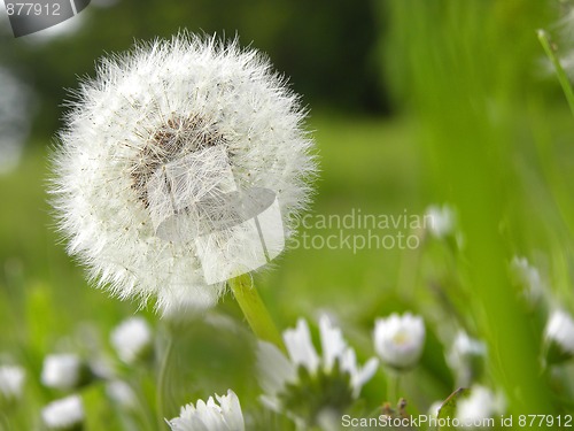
In reality, the dandelion stem at [255, 310] is 3 millimeters wide.
The dandelion seed at [180, 169] is roughly 45 millimeters across.
